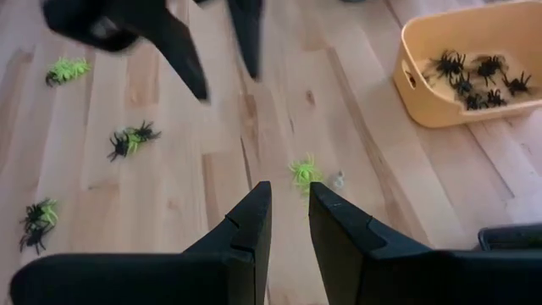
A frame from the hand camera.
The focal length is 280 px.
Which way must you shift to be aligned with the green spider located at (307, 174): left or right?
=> From what I can see, right.
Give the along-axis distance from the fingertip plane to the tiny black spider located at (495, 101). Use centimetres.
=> Roughly 18.1 cm ahead of the tips.
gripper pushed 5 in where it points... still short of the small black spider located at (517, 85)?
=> Yes
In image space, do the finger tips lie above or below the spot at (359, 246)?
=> The finger tips appear above the spot at (359, 246) in the image.
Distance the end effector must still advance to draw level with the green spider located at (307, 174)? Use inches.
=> Around 5.8 in to go.
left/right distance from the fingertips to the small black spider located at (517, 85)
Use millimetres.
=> Roughly 247 mm right.
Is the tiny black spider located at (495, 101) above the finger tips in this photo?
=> Yes.
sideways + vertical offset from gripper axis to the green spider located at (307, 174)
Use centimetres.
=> It's 2.7 cm right and 6.0 cm down in the gripper's frame.
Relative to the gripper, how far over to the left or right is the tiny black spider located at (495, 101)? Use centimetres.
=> Close to 22.0 cm right.
